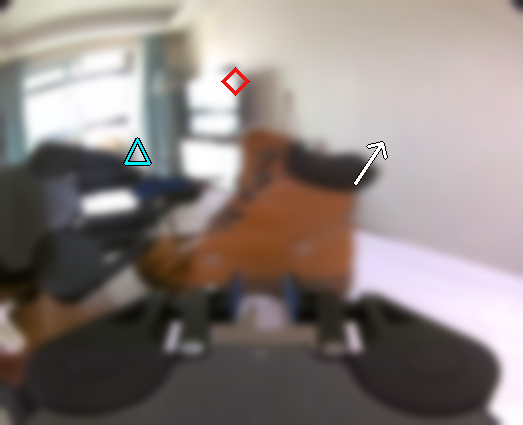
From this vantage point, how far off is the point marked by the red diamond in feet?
7 ft from the camera.
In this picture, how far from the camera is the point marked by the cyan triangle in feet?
About 11 ft from the camera.
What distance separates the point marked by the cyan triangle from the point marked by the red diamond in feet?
Straight line: 8 ft.
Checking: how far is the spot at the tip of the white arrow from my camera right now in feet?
I'd say 5 ft.
